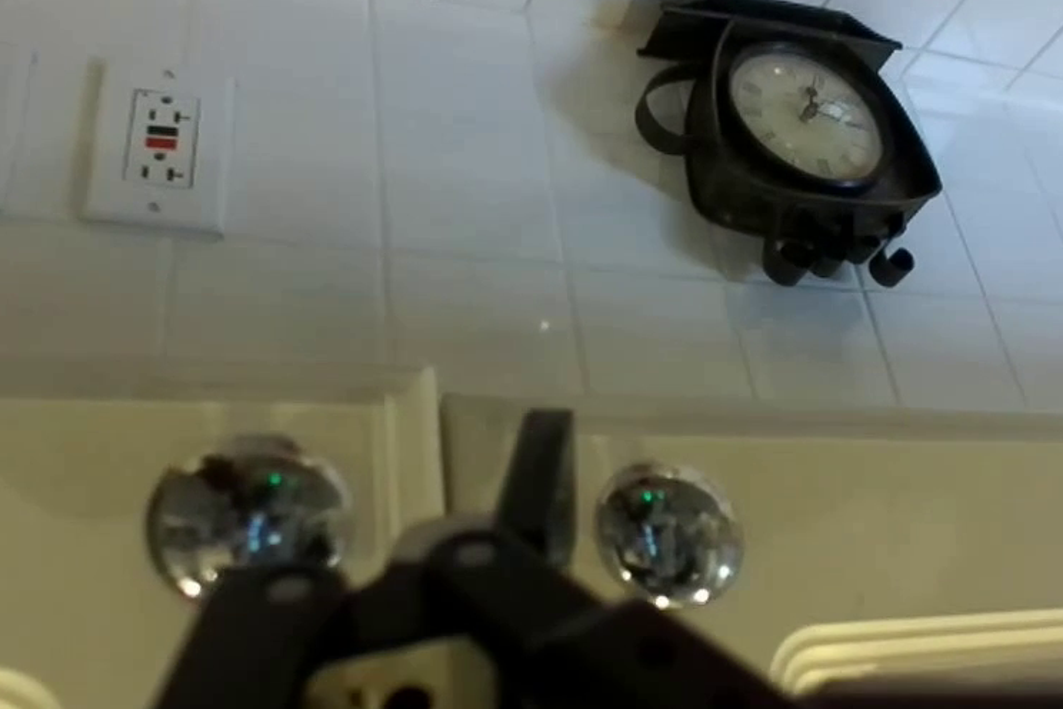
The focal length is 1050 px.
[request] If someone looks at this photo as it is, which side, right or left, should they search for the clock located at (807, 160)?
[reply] Right
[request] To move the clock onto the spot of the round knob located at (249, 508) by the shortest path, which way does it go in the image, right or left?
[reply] Left
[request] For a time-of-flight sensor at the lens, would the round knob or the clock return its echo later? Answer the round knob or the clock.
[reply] The clock
